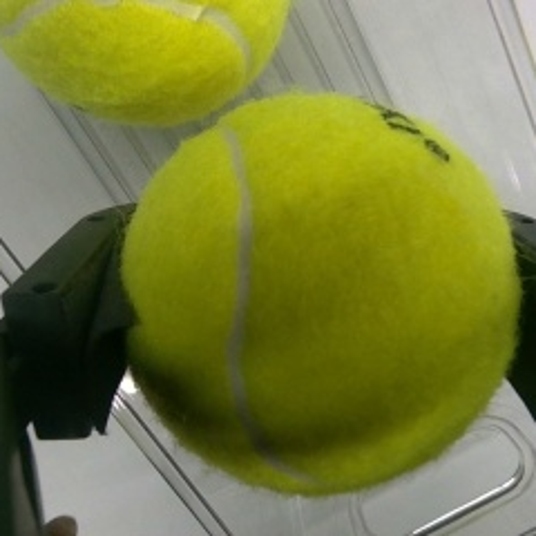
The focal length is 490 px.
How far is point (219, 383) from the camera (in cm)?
7.2
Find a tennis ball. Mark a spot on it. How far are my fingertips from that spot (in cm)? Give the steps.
Where the fingertips would meet: at (303, 247), depth ~ 10.8 cm
Tennis ball: at (318, 269), depth ~ 6.7 cm
Ahead = object depth - fingertip depth = 6.7 - 10.8 = -4.1 cm
Right of the fingertips ~ 0.0 cm
Down from the fingertips ~ 0.5 cm
Total distance = sqrt(ahead**2 + right**2 + down**2) = sqrt((-4.1)**2 + 0.0**2 + 0.5**2) = 4.1 cm
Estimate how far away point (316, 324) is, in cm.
6.8
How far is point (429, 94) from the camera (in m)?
0.155
